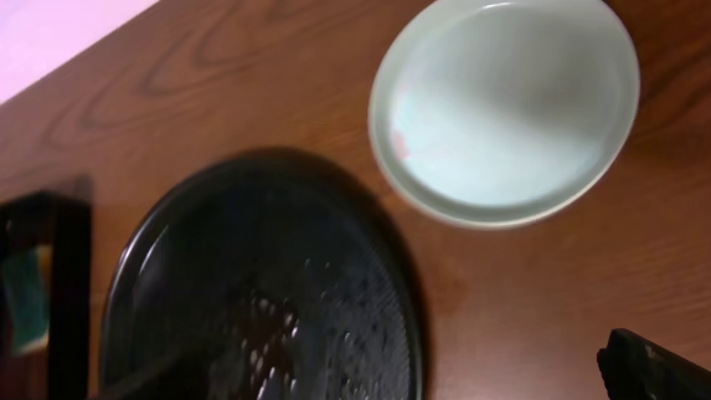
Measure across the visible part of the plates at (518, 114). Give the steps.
Physical size ≈ 18.6 cm
Edge pixels: (369, 114), (635, 114)
Apparent size = 635 - 369 = 266 px
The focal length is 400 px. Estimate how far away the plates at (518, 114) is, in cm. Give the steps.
Distance from the camera = focal length * physical size / apparent size = 400 * 18.6 / 266 = 28.0 cm
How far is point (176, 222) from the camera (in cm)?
41.9
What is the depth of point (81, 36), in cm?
51.2
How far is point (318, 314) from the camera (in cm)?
34.8
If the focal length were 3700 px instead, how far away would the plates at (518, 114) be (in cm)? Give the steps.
Distance from the camera = focal length * physical size / apparent size = 3700 * 18.6 / 266 = 258.7 cm
